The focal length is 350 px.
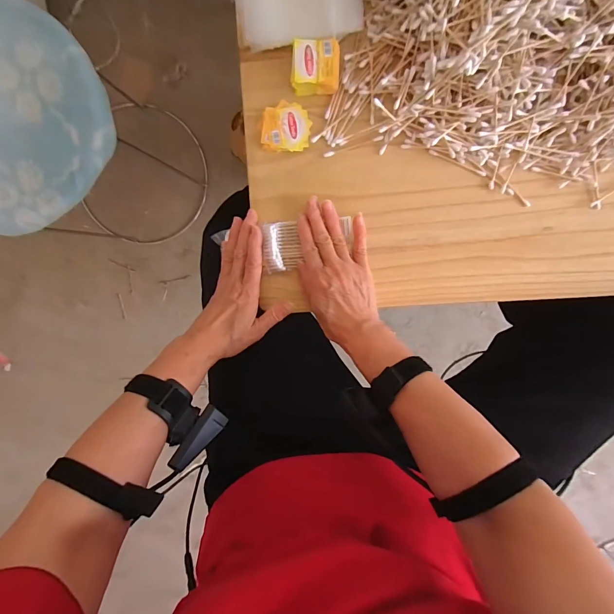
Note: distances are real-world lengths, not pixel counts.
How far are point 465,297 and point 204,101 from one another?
2.622 feet

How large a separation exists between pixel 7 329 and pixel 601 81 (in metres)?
1.309

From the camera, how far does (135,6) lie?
0.790 metres

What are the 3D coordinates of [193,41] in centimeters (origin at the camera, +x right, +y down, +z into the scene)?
(-27.1, -63.5, 82.5)

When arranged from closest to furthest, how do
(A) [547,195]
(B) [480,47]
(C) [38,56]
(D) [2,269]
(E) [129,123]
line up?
(B) [480,47]
(A) [547,195]
(C) [38,56]
(E) [129,123]
(D) [2,269]

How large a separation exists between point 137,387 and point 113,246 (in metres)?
0.703

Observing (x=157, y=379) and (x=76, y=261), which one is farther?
(x=76, y=261)

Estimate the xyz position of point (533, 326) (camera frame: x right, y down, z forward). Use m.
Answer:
(0.327, 0.028, 0.497)

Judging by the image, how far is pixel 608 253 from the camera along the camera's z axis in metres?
0.406

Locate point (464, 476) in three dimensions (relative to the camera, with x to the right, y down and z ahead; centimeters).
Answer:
(12.2, 13.1, 26.8)

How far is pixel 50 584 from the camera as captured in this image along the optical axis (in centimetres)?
21.5

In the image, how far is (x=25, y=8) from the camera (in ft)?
1.459

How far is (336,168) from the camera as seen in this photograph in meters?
0.399

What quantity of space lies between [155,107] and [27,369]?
79.7 centimetres

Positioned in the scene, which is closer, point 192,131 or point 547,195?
point 547,195

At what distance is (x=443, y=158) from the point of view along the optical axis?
15.52 inches

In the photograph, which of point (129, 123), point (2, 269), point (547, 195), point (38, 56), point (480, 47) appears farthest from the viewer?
point (2, 269)

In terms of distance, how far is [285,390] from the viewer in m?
0.513

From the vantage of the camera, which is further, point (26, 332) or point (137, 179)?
point (26, 332)

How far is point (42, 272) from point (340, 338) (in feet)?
3.068

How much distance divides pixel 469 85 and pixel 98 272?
94.4 cm

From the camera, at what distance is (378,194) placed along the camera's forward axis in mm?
403

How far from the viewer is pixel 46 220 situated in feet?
1.669
